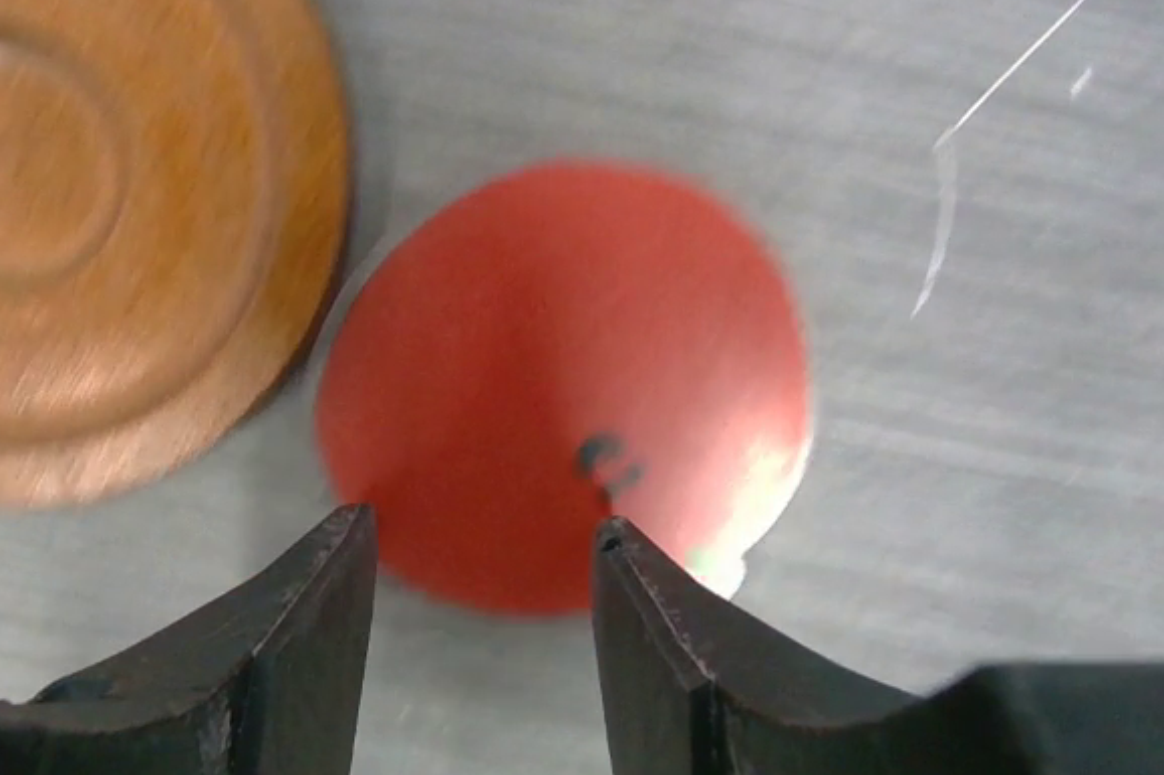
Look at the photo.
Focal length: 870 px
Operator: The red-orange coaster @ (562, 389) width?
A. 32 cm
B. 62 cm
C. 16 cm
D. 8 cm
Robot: D. 8 cm
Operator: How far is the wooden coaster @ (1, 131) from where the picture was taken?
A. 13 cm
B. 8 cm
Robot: A. 13 cm
